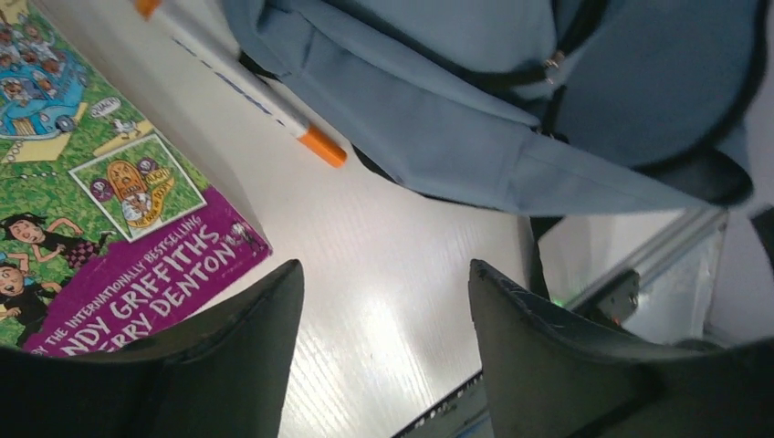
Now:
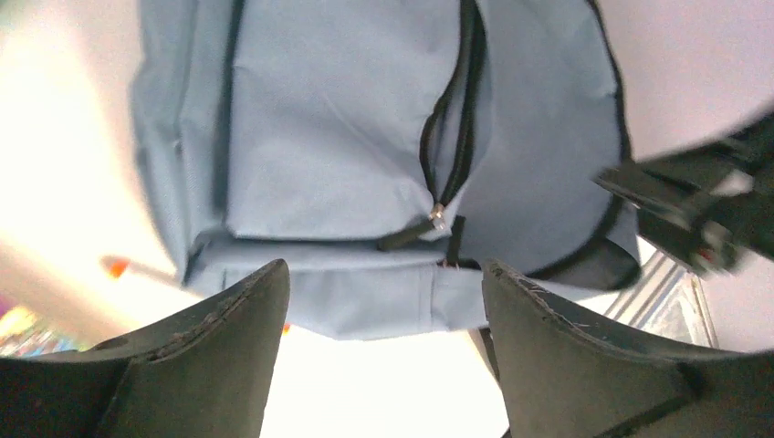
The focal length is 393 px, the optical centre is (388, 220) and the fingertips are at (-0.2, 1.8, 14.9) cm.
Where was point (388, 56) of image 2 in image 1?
out of view
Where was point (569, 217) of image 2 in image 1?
[675, 119]
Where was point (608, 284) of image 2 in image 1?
[706, 197]
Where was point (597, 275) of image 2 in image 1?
[697, 185]
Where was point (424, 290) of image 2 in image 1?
[511, 154]
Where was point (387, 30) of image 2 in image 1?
out of view
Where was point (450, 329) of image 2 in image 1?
[518, 211]
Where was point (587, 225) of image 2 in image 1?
[694, 132]
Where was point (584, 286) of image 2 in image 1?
[686, 192]
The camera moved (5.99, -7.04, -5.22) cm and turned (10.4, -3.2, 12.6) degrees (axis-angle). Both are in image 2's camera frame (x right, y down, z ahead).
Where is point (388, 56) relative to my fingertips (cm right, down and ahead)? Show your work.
In image 1: out of view, so can't triangulate
Depth ≈ 27.2 cm
Right of the camera = (x − centre x) × depth ÷ focal length = (388 − 388) × 27.2 ÷ 393 = 0.0 cm
Down from the camera = (y − centre y) × depth ÷ focal length = (56 − 220) × 27.2 ÷ 393 = -11.4 cm
Offset = (right, down, depth) − fingertips = (0.0, -11.4, 27.2) − (-0.2, 1.8, 14.9) = (0.2, -13.2, 12.3) cm
Between the fingers? no
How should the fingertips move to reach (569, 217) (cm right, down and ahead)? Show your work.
In image 1: (675, 119)
Lens distortion: small
With the camera's turn undone = (675, 119) rotated by (-10.4, 3.2, -12.6) degrees = (675, 128)
Shift in x = 675 − 569 = 106 px
Pixels from centre = 675 − 388 = 287 px
Depth = (focal length × move right − pixels from centre × move ahead) ÷ shift = (393 × 5.99 − 287 × (-5.22)) ÷ 106 = (2354.07 − (-1498.14)) ÷ 106 = 3852.21 ÷ 106 = 36.3 cm
Right of the camera = (x − centre x) × depth ÷ focal length = (569 − 388) × 36.3 ÷ 393 = 16.7 cm
Down from the camera = (y − centre y) × depth ÷ focal length = (217 − 220) × 36.3 ÷ 393 = -0.3 cm
Offset = (right, down, depth) − fingertips = (16.7, -0.3, 36.3) − (-0.2, 1.8, 14.9) = (16.9, -2.1, 21.4) cm
Between the fingers? no
